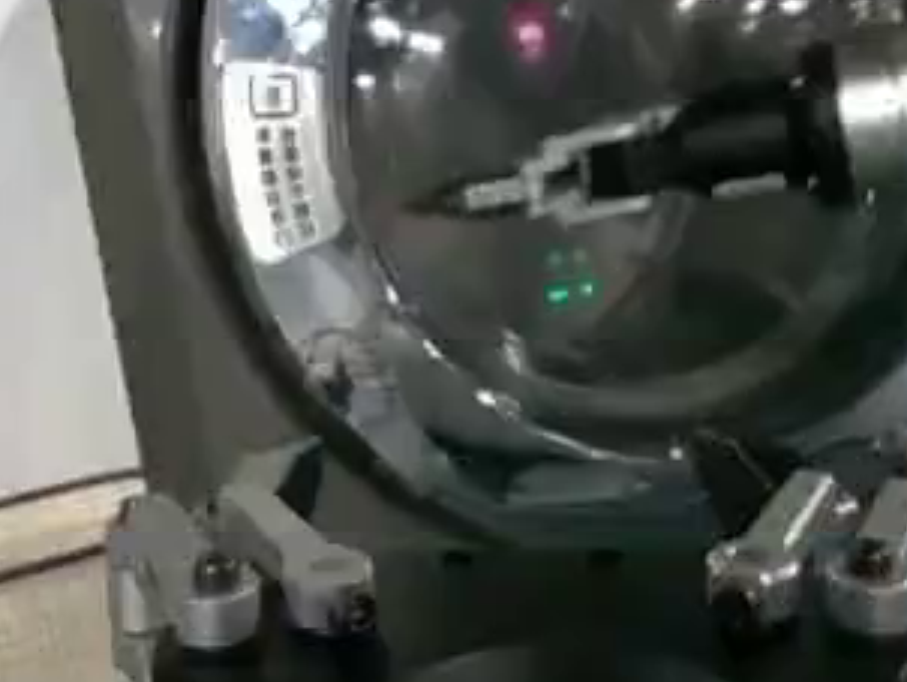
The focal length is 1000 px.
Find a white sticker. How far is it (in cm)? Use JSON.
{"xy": [268, 97], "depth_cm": 54.4}
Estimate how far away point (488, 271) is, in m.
0.58
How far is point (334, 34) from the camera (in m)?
0.55
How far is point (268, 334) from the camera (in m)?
0.56
